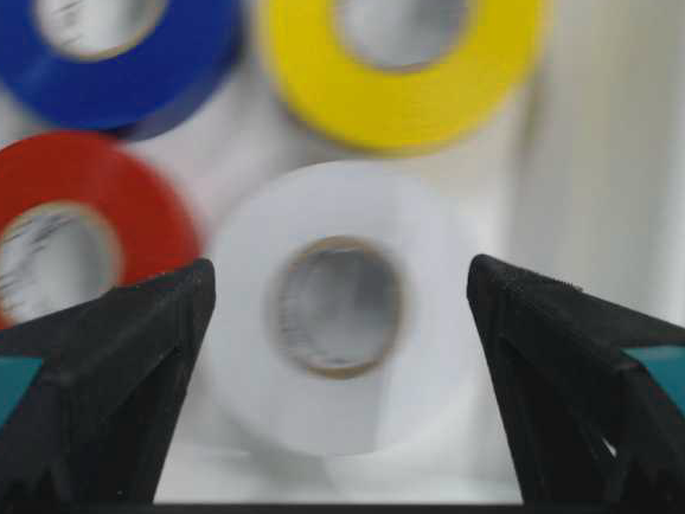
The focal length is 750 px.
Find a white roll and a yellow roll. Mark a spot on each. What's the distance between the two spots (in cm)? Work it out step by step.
White roll: at (343, 335), depth ≈ 20.2 cm
Yellow roll: at (416, 108), depth ≈ 19.2 cm
Gap in the image plane ≈ 6.2 cm
Depth gap = 20.2 - 19.2 = 1.0 cm
Straight-line distance = √(gap in the image plane² + depth gap²) = √(6.2² + 1.0²) = 6.3 cm
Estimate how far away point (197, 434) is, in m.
0.213
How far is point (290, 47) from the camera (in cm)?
19.5
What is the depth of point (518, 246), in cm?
20.6
